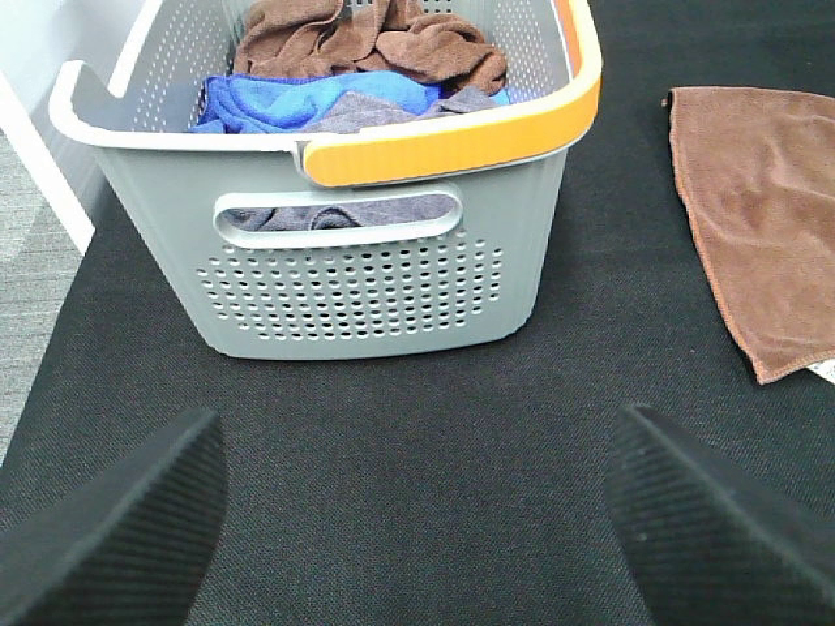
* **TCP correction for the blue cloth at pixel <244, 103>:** 123 millimeters left / 27 millimeters up.
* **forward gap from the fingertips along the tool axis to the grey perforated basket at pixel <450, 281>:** 244 millimeters.
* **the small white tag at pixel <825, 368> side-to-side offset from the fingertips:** 261 millimeters right.
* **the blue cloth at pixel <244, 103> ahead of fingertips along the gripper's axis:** 405 millimeters.
